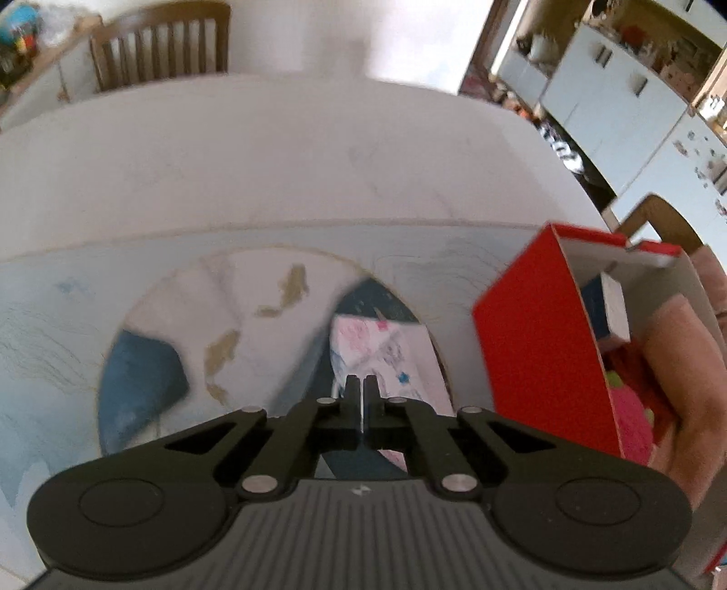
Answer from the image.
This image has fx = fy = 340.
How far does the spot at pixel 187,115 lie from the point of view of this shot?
approximately 31.4 cm
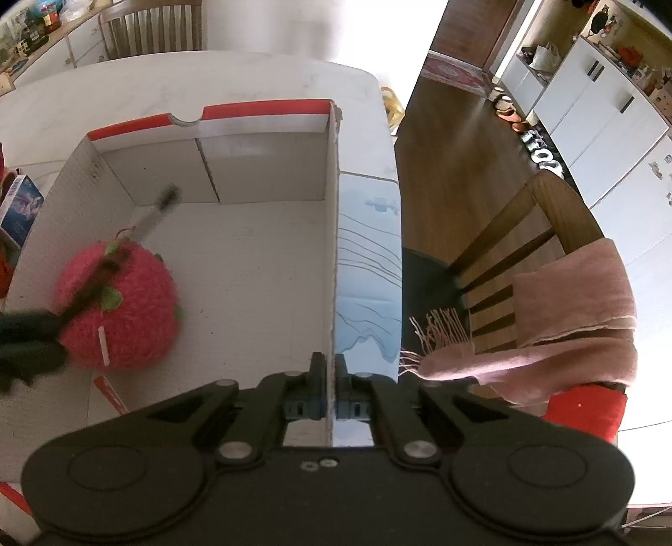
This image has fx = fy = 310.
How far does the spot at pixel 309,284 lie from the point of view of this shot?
approximately 25.4 cm
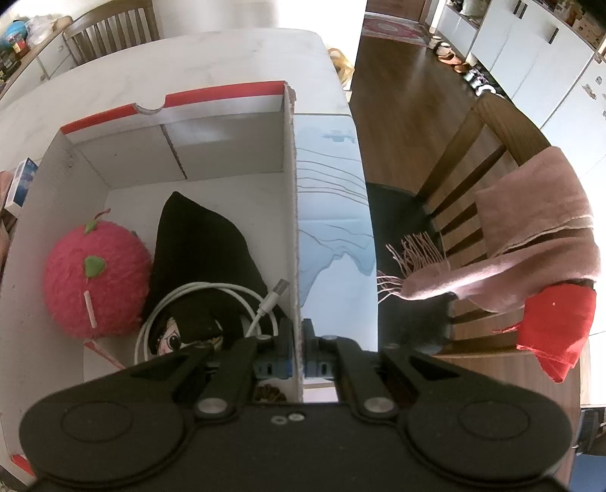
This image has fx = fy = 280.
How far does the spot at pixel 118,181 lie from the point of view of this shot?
approximately 24.8 cm
